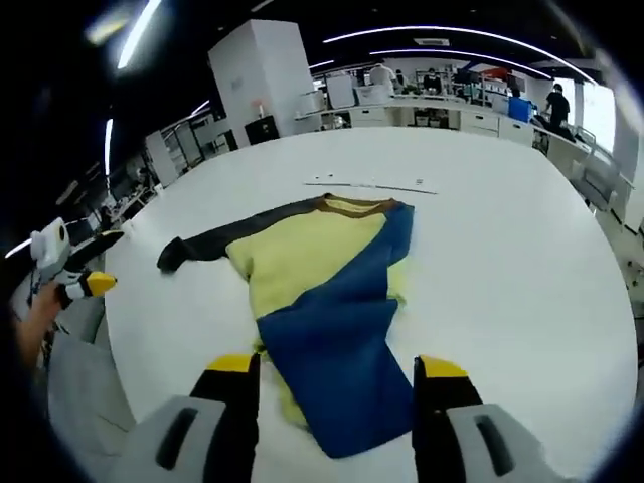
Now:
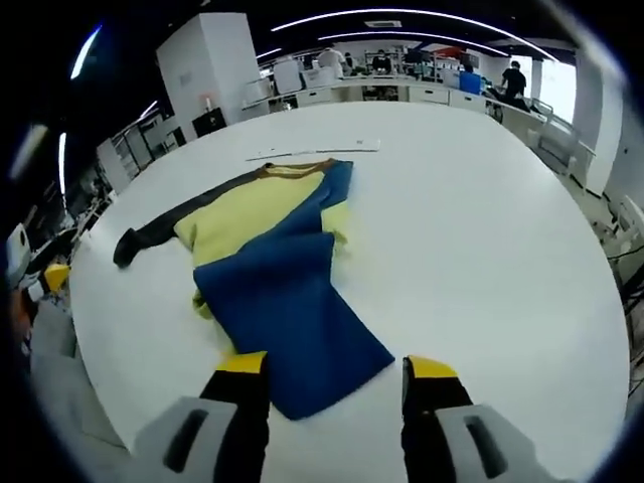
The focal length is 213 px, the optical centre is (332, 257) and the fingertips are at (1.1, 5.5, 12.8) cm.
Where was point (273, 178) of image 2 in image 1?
[333, 214]
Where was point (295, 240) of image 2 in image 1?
[362, 306]
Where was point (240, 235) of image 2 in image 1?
[301, 280]
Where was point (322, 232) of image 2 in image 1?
[387, 298]
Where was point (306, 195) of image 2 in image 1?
[368, 240]
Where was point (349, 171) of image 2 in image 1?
[411, 217]
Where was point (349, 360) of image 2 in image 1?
[391, 416]
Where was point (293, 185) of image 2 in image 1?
[354, 226]
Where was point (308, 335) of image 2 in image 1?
[361, 392]
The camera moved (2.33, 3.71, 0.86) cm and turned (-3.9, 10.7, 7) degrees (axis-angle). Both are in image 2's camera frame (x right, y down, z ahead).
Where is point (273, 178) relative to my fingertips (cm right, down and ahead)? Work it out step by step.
Same point in image 1: (333, 214)
Lens distortion: too large to triangulate
Depth ≈ 29.6 cm
Right of the camera ≈ -8.9 cm
Down from the camera ≈ -12.0 cm
Offset = (right, down, depth) − fingertips = (-8.9, -12.0, 29.6) − (1.1, 5.5, 12.8) = (-10.0, -17.5, 16.8) cm
Between the fingers? no
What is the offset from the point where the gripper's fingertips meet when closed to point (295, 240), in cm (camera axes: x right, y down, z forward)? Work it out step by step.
Same point in image 1: (362, 306)
Lens distortion: small
Corrected for the turn = (362, 306) rotated by (3.9, -10.7, -7) degrees = (327, 289)
Disparity in y = 289 − 240 = 49 px
Pixels from centre = 289 − 257 = 32 px
Depth = (focal length × move down − pixels from centre × move ahead) ÷ disparity = (213 × 3.71 − 32 × 0.86) ÷ 49 = (790.23 − 27.52) ÷ 49 = 762.71 ÷ 49 = 15.6 cm
Right of the camera = (x − centre x) × depth ÷ focal length = (295 − 332) × 15.6 ÷ 213 = -2.7 cm
Down from the camera = (y − centre y) × depth ÷ focal length = (240 − 257) × 15.6 ÷ 213 = -1.2 cm
Offset = (right, down, depth) − fingertips = (-2.7, -1.2, 15.6) − (1.1, 5.5, 12.8) = (-3.8, -6.7, 2.8) cm
Between the fingers? no
